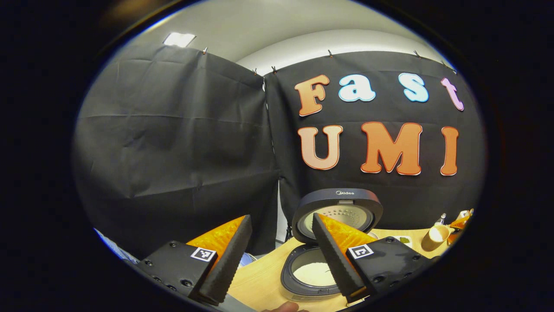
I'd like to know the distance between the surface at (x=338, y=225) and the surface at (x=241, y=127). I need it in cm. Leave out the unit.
92.1
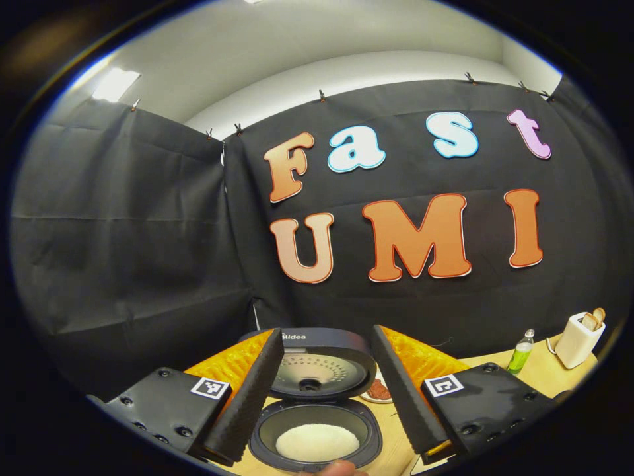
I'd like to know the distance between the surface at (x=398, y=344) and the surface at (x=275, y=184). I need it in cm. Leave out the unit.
98.7
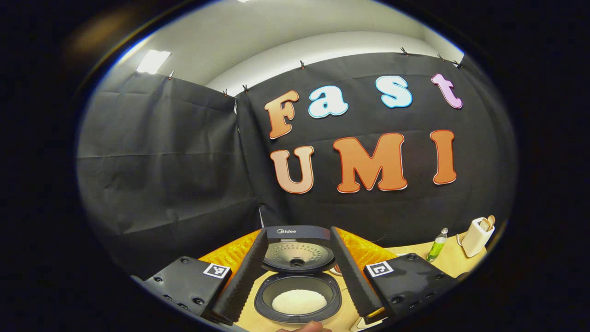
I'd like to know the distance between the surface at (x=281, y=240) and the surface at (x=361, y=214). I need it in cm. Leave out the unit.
60.3
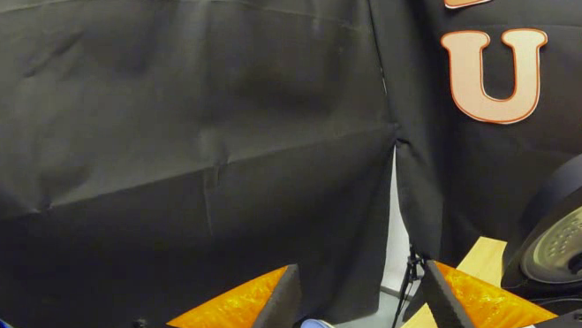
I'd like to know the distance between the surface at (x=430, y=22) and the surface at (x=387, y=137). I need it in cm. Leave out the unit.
50.1
